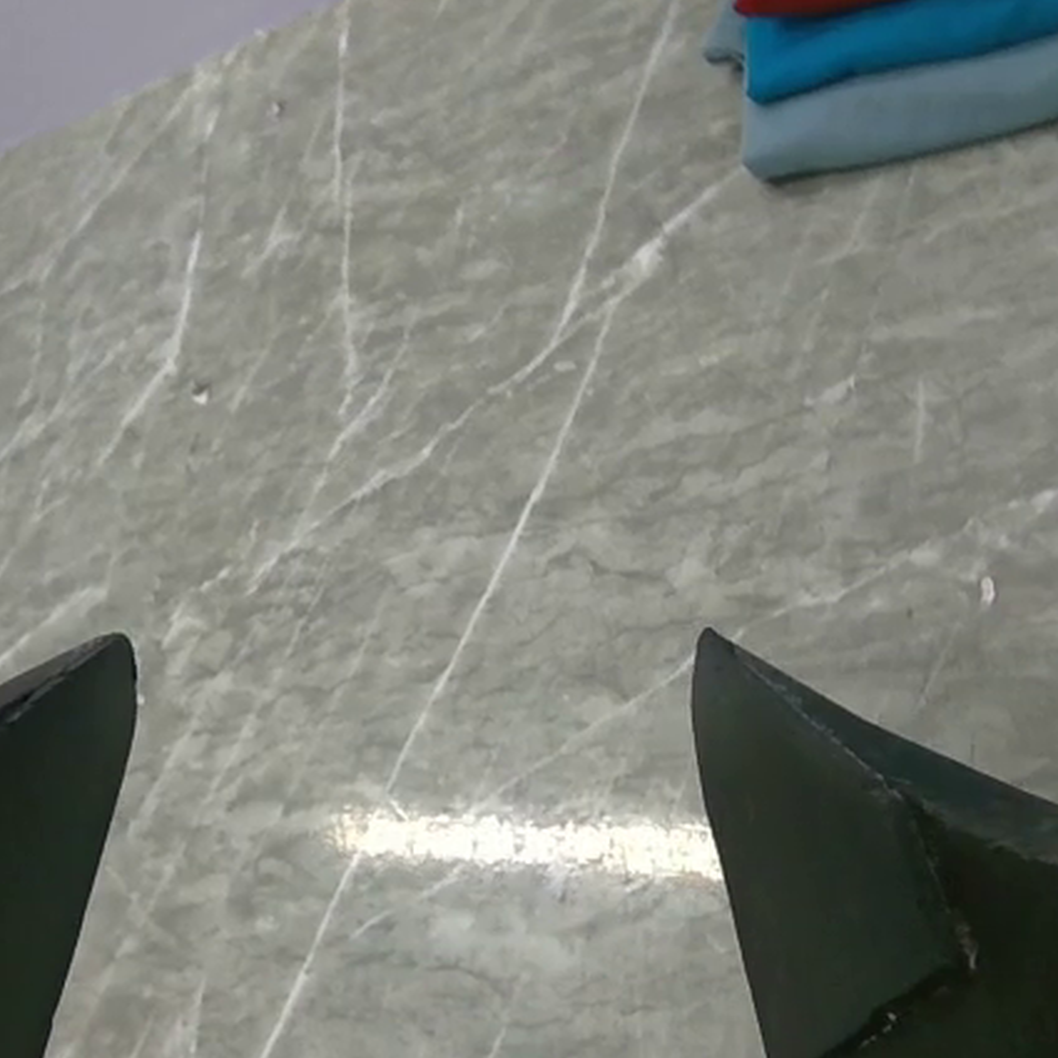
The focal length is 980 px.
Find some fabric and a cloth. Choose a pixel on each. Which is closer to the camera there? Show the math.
Fabric: pixel (1011, 8), depth ≈ 30.3 cm
Cloth: pixel (889, 115), depth ≈ 33.5 cm
Depths: 30.3 < 33.5
Closer: fabric
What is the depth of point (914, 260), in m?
0.332
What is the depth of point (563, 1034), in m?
0.283
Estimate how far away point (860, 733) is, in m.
0.103
